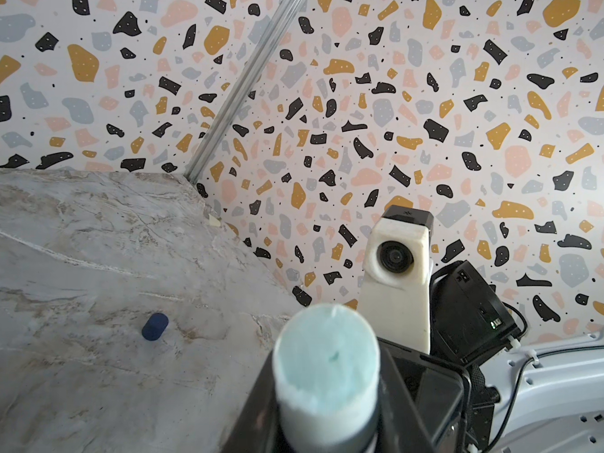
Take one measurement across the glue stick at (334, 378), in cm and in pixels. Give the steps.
Actual span ≈ 2.3 cm
Edges: (273, 378), (379, 378)
Span in the image = 379 - 273 = 106 px
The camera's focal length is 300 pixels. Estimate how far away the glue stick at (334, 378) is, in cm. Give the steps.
Distance from the camera = focal length × actual span / span in the image = 300 × 2.3 / 106 = 6.5 cm
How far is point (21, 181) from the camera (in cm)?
47.2
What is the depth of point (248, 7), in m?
0.660
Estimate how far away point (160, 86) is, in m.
0.618
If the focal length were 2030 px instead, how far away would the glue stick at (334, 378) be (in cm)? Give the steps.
Distance from the camera = focal length × actual span / span in the image = 2030 × 2.3 / 106 = 44.0 cm
